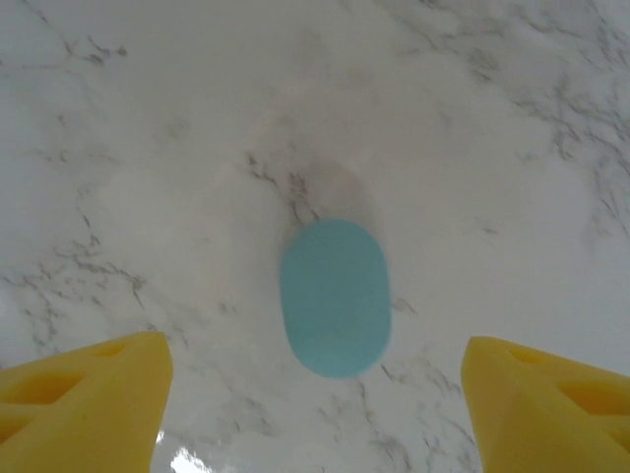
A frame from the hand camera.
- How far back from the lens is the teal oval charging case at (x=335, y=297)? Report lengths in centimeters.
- ~14.0 cm.
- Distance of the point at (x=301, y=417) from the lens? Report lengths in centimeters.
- ~16.6 cm.
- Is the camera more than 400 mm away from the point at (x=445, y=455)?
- Nope.
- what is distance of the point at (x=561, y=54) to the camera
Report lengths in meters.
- ~0.174 m.
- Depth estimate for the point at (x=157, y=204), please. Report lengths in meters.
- ~0.156 m.
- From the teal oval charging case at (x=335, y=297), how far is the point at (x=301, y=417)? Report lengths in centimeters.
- ~6.4 cm.
